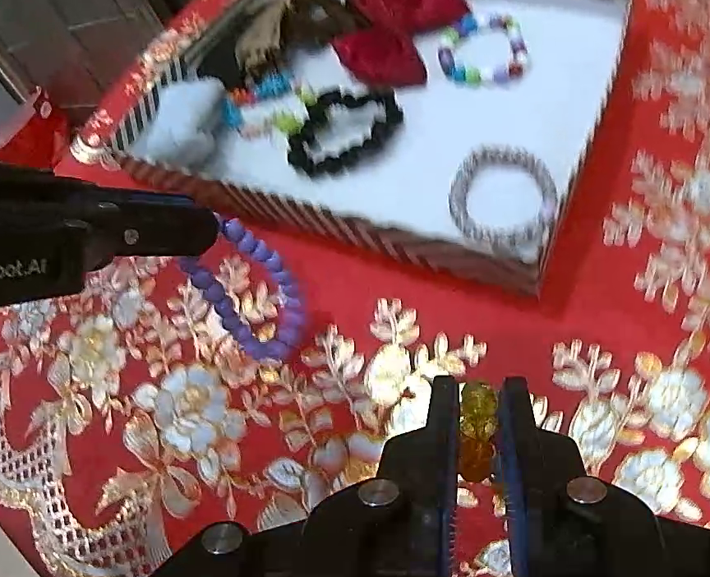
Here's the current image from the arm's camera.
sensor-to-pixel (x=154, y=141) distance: 311 millimetres
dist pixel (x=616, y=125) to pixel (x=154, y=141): 289 millimetres
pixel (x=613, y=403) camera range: 185 millimetres
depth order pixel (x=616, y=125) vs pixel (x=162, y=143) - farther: Pixel (x=162, y=143)
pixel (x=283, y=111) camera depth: 327 millimetres
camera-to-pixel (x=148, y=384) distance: 277 millimetres
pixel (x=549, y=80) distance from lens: 272 millimetres
